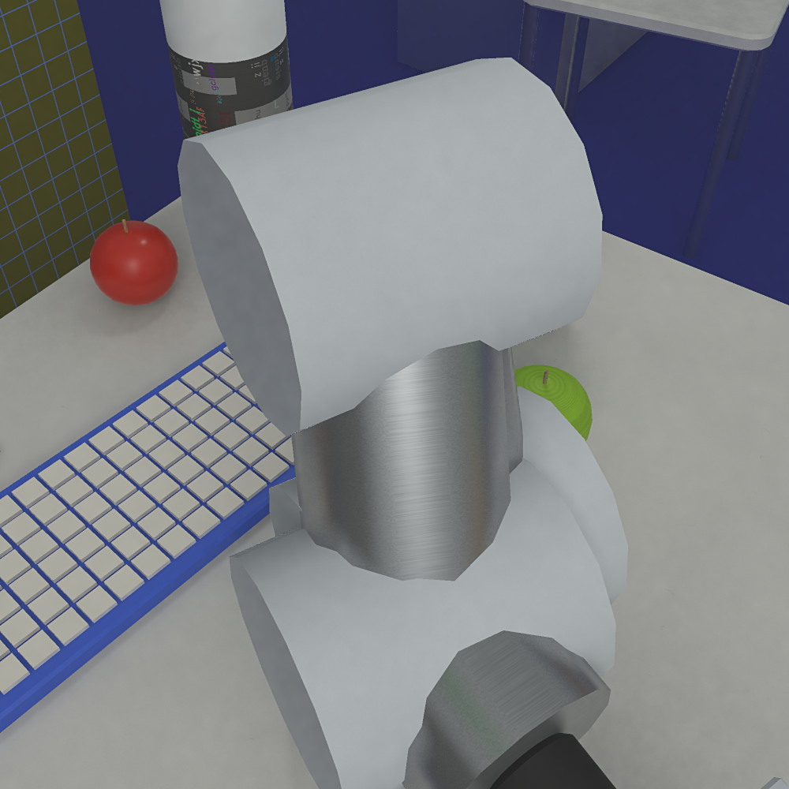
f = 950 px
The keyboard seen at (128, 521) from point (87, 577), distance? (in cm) 4.4
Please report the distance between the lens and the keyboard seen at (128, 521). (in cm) 57.8
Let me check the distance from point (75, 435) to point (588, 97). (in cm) 193.5
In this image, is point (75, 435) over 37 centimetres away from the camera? yep
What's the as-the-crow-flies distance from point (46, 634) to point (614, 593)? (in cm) 31.1
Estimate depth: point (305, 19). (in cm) 256.5
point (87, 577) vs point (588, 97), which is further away point (588, 97)
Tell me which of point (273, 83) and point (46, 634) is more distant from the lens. point (273, 83)
